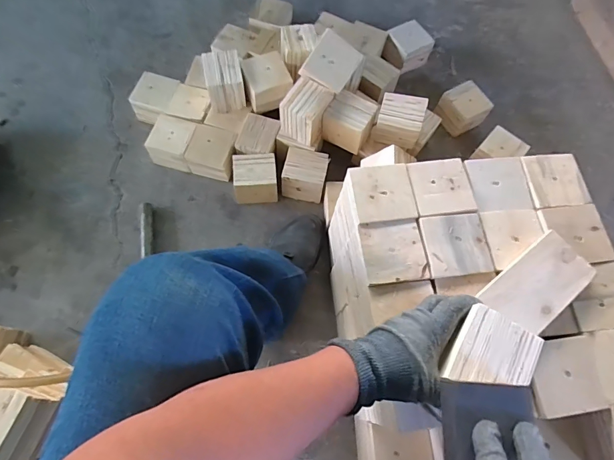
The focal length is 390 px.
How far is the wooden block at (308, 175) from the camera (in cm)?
88.2
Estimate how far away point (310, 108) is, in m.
0.80
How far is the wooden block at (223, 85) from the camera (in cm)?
87.6
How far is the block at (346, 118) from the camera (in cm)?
84.7
